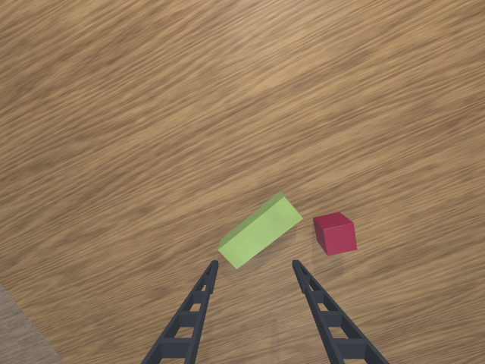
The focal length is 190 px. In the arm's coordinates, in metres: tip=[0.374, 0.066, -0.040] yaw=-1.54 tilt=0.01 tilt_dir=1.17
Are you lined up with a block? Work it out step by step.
Block: pixel (259, 230)
Going straight down, the gripper lands at: (253, 237)
Gap right in the picture ≈ 0.006 m
Gap up in the picture ≈ 0.010 m
Picture right, in the arm's axes = (cos(yaw), sin(yaw)) = (cos(-1.54), sin(-1.54)) = (0.031, -1.000)
Picture up, in the arm's axes = (-sin(yaw), cos(yaw)) = (1.000, 0.031)
Move = gap right * picture right + gap up * picture up = 0.006 * (0.031, -1.000) + 0.010 * (1.000, 0.031) = (0.010, -0.006) m
Goal = tip + move = (0.374, 0.066) + (0.010, -0.006) = (0.384, 0.060) m
Distance to move = sqrt(0.010^2 + (-0.006)^2) = 0.012 m
Lined up (within 0.02 m)? 0.012 < 0.02, so yes
